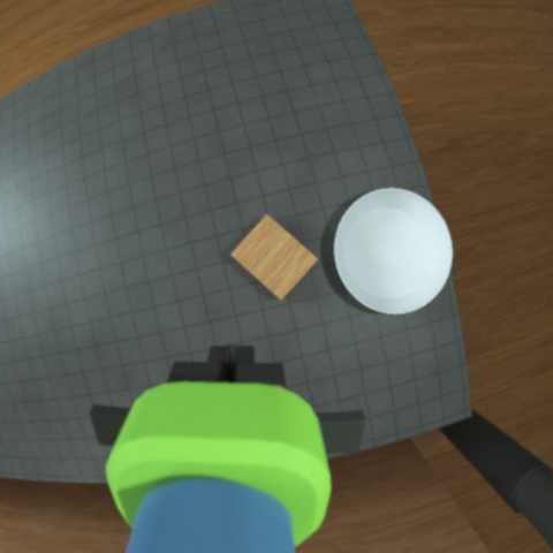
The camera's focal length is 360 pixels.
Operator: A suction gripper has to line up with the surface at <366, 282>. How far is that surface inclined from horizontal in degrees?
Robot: 1°.
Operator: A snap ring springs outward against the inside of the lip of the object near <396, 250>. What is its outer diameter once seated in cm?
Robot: 14.0 cm.
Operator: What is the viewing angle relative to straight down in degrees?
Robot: 3°.
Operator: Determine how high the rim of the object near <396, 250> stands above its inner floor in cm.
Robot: 3.6 cm.
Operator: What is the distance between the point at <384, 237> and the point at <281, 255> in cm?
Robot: 13.2 cm.
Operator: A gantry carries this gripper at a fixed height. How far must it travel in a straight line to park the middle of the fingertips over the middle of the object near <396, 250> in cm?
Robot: 16.1 cm.
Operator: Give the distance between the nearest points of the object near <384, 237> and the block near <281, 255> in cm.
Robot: 1.9 cm.
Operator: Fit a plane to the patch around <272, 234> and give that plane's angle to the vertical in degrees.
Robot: 90°.
